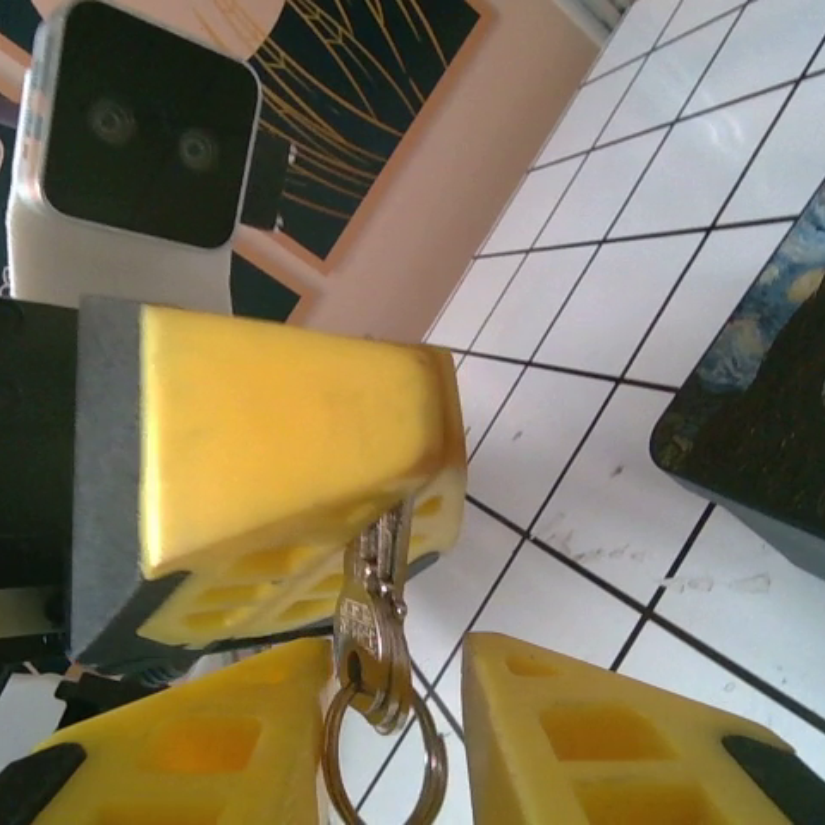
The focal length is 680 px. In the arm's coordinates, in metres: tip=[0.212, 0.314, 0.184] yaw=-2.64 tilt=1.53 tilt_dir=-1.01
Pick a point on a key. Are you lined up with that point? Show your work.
Key: pixel (375, 619)
Going straight down, the gripper lands at: (396, 670)
Gap right in the picture ~ 0.007 m (measured parallel to the ground, though from here the point appears left of the landing spot)
Gap up in the picture ~ -0.003 m
Picture right, in the arm's axes = (cos(yaw), sin(yaw)) = (cos(-2.64), sin(-2.64)) = (-0.877, -0.481)
Picture up, in the arm's axes = (-sin(yaw), cos(yaw)) = (0.481, -0.877)
Move = gap right * picture right + gap up * picture up = 0.007 * (-0.877, -0.481) + (-0.003) * (0.481, -0.877) = (-0.008, -0.001) m
Goal = tip + move = (0.212, 0.314) + (-0.008, -0.001) = (0.204, 0.313) m
Distance to move = sqrt((-0.008)**2 + (-0.001)**2) = 0.008 m
Lined up (within 0.02 m)? 0.008 < 0.02, so yes
